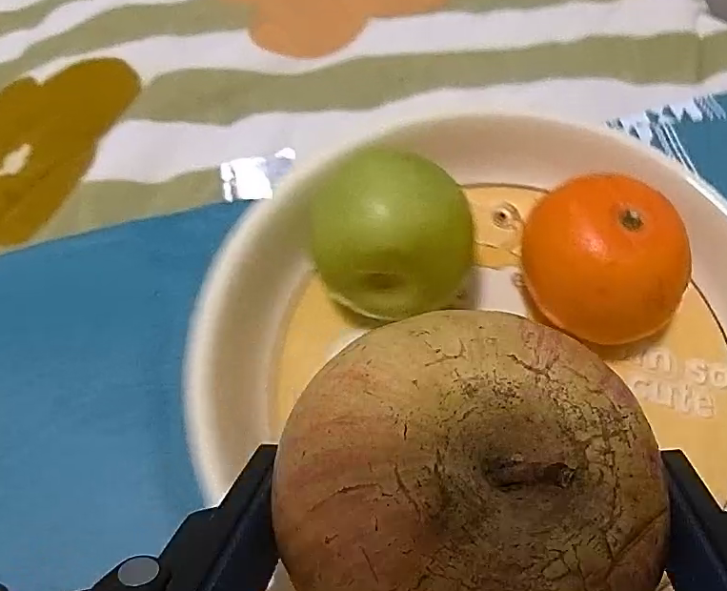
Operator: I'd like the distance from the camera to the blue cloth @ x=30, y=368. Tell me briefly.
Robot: That's 20.1 centimetres.
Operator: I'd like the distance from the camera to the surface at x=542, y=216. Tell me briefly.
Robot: That's 17.4 centimetres.
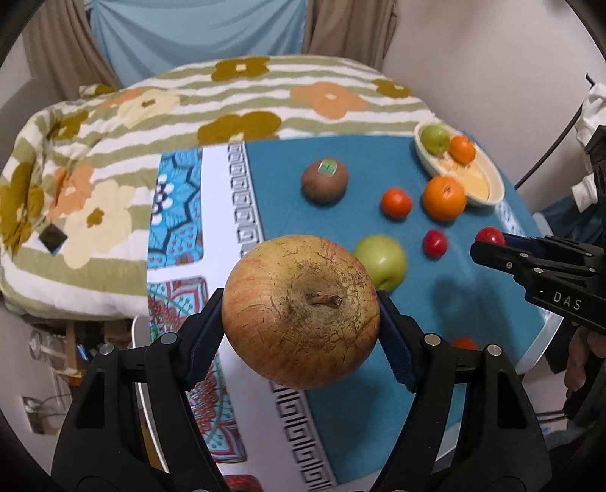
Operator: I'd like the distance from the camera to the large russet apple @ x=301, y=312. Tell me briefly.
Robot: That's 7.5 centimetres.
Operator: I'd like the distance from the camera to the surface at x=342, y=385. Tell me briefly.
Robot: That's 17.0 centimetres.
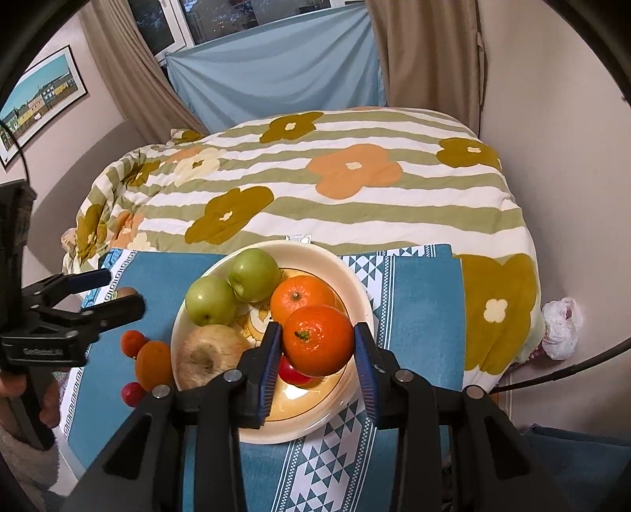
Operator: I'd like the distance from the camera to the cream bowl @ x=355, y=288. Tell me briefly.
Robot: That's 20.8 centimetres.
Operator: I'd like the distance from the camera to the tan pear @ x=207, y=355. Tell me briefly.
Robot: That's 16.2 centimetres.
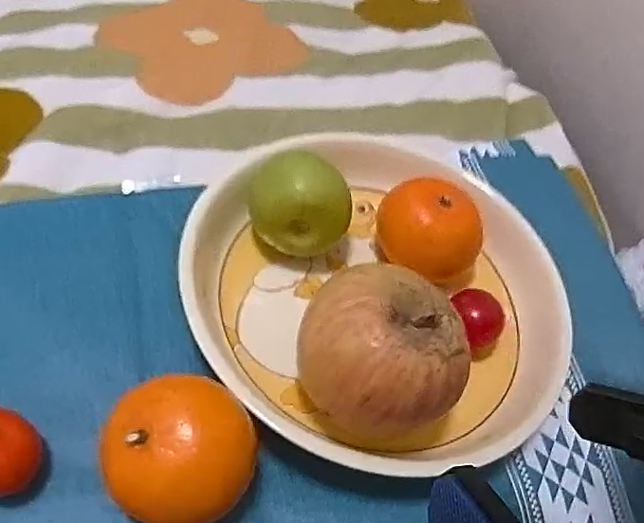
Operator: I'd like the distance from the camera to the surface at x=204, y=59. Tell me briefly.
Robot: That's 74.0 centimetres.
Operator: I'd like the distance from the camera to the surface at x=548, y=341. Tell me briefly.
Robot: That's 28.5 centimetres.
